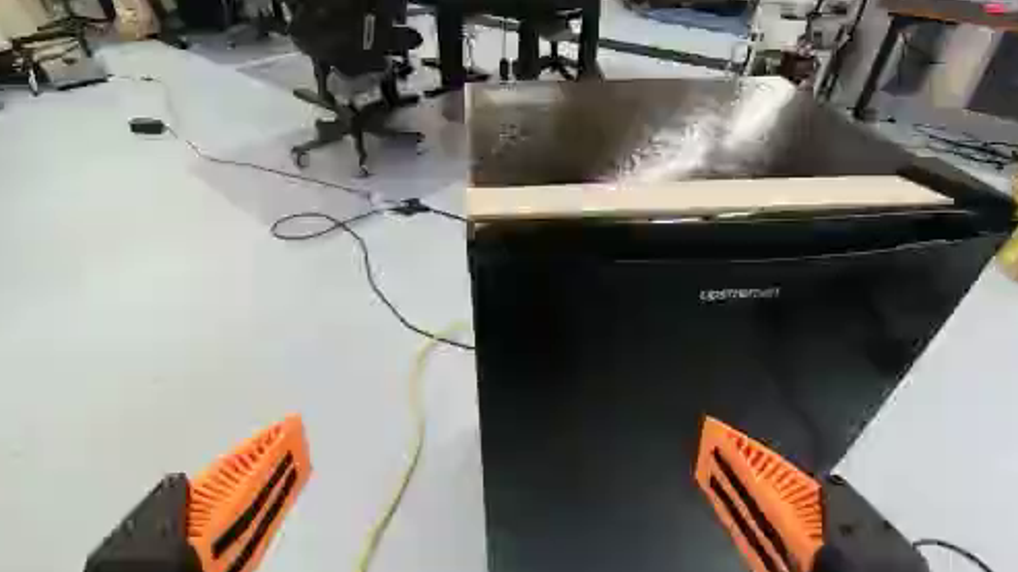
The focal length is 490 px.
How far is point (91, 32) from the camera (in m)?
4.765
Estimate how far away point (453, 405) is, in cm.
128.1
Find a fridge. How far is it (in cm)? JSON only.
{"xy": [690, 409], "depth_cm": 53.6}
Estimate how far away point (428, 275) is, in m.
1.720
